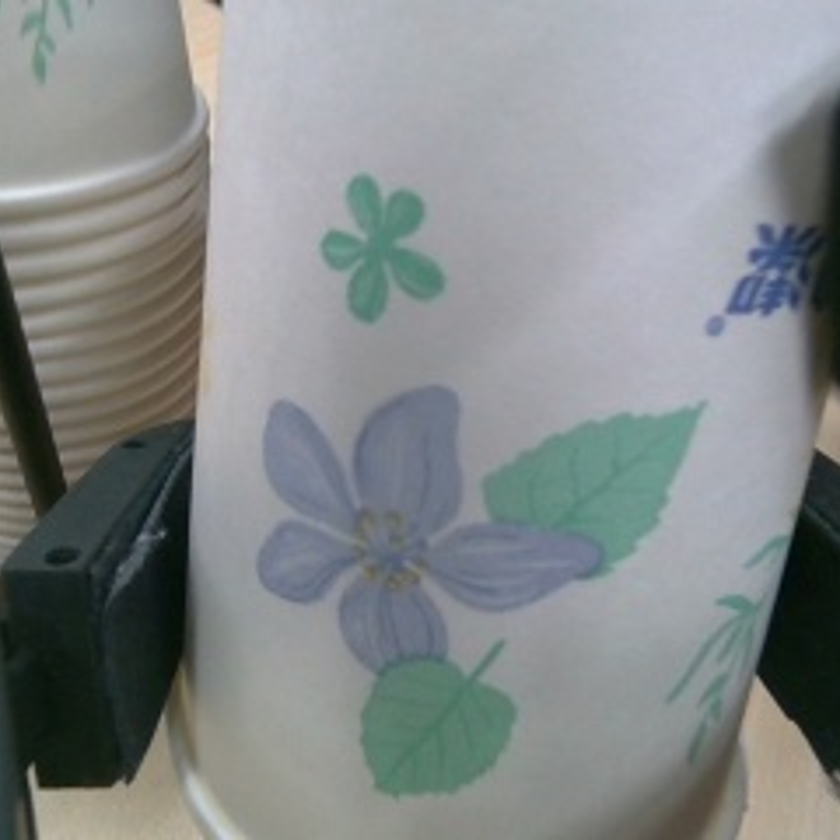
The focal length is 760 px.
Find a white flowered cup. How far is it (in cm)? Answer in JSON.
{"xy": [509, 404], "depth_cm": 4.7}
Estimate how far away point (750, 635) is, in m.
0.061
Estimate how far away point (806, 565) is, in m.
0.066
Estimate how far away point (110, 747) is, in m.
0.062
